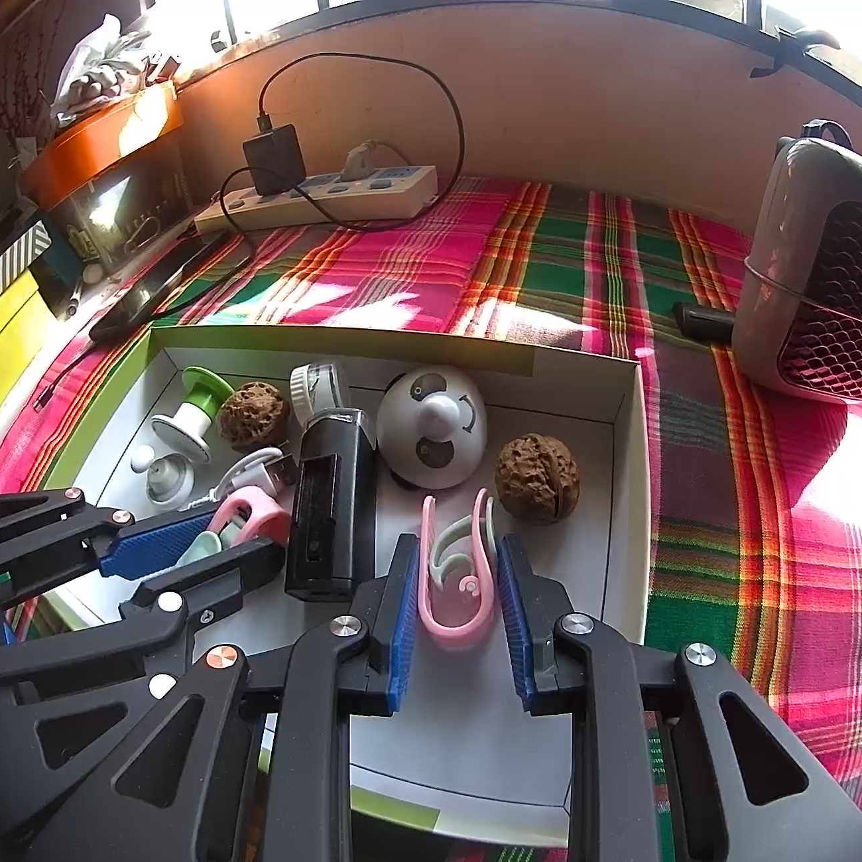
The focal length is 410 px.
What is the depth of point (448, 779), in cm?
9.1
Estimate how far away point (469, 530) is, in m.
0.122
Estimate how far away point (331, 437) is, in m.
0.135
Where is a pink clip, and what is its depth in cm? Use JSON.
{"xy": [264, 519], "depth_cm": 12.5}
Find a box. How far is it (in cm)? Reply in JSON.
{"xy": [459, 752], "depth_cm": 9.6}
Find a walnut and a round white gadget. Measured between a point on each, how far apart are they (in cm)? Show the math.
Walnut: at (537, 474), depth ≈ 12.1 cm
Round white gadget: at (430, 417), depth ≈ 13.8 cm
Gap across the image ≈ 3.8 cm
Depth gap = 13.8 - 12.1 = 1.7 cm
Total distance = √(gap across the image² + depth gap²) = √(3.8² + 1.7²) = 4.2 cm
